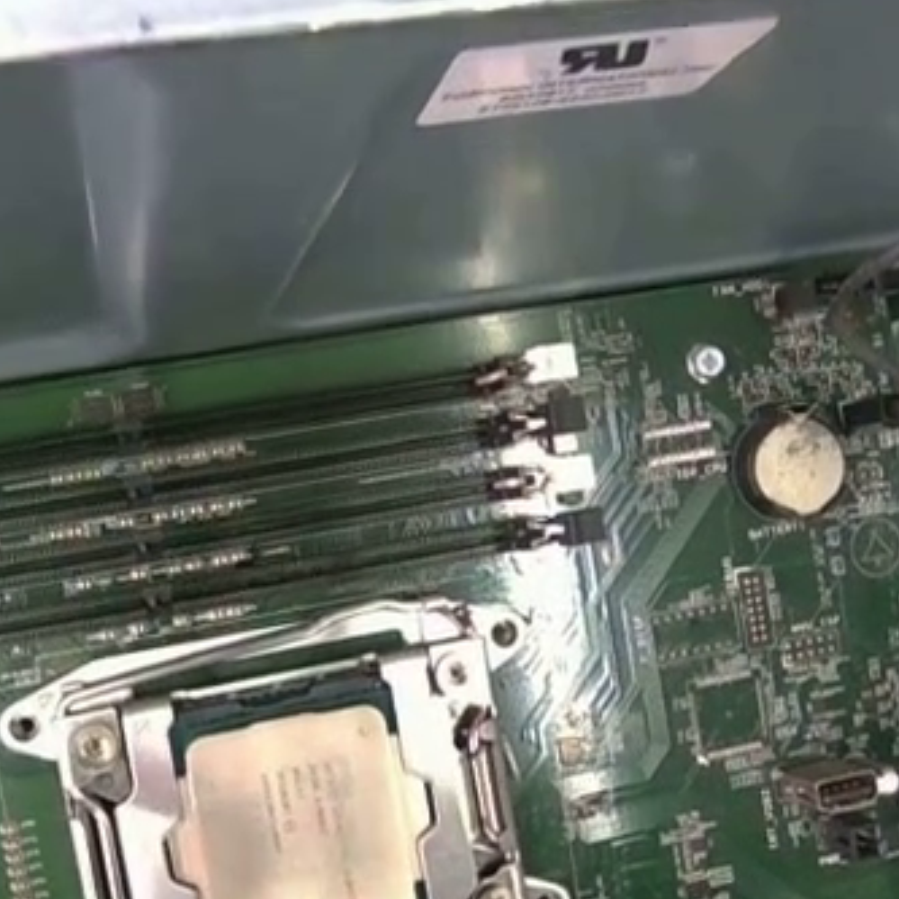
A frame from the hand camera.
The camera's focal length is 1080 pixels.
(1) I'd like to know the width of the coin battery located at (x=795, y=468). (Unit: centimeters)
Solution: 2.3 centimeters wide.
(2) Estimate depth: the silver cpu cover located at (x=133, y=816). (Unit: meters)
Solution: It's about 0.197 meters away.
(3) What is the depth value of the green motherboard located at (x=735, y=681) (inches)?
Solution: 8.7 inches from the camera.
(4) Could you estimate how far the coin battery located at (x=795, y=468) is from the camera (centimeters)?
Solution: Looks like 21.5 centimeters.
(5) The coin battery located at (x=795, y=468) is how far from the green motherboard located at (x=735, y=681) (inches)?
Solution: That's roughly 1.8 inches.
